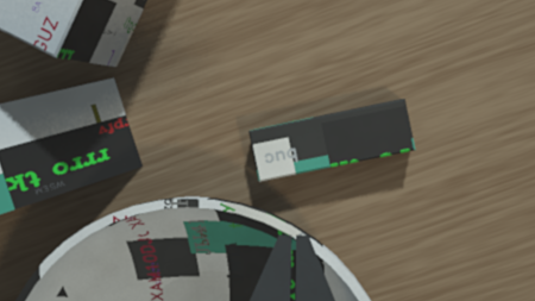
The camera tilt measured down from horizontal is 81 degrees.
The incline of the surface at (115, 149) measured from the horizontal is 39 degrees.
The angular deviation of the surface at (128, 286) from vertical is 60 degrees.
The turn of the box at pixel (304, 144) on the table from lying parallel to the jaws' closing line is 13 degrees.
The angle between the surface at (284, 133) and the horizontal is 0 degrees.
